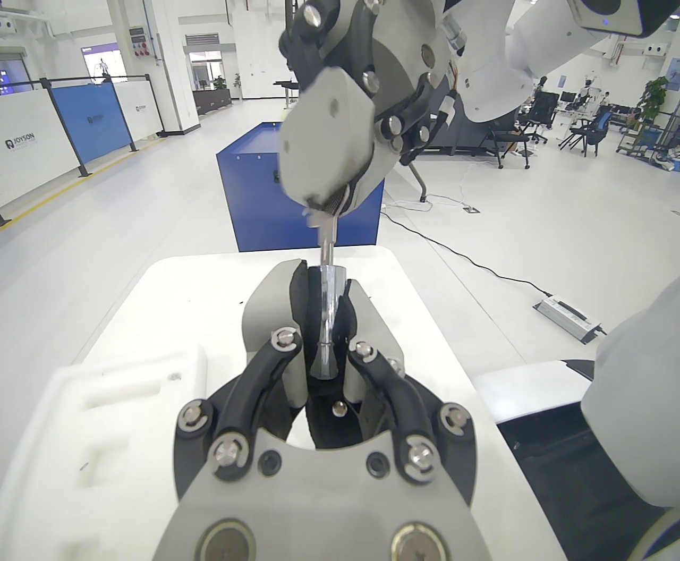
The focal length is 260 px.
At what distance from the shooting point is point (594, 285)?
1.515 m

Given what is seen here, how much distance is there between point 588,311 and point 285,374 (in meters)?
1.965

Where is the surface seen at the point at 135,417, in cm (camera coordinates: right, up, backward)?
(-23.2, -16.2, -29.7)

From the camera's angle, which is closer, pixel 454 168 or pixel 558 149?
pixel 454 168

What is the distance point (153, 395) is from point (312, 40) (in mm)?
395

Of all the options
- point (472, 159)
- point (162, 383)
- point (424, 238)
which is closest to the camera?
point (162, 383)

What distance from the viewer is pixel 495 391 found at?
2.072 ft

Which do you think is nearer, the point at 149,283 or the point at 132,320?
the point at 132,320

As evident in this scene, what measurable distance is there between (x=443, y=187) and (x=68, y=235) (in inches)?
142.73

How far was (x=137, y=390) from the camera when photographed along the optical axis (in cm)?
32.6

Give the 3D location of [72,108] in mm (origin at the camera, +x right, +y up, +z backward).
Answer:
(-3297, 2304, -2972)

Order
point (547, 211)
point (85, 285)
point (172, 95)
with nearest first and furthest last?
point (85, 285)
point (547, 211)
point (172, 95)

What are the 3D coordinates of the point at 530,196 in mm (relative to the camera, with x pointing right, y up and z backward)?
(2248, 973, -2668)

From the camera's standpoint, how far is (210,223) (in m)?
2.086

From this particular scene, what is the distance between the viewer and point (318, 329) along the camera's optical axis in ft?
0.351

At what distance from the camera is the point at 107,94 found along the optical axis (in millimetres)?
3574

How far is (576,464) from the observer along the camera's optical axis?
519mm

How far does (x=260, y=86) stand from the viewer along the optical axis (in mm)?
6205

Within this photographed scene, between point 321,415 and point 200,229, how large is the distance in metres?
2.212

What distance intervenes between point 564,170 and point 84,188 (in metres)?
6.455

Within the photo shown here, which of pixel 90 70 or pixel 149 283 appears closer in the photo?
pixel 149 283

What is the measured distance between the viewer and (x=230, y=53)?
225.64 inches

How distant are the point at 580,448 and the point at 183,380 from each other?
0.847 metres
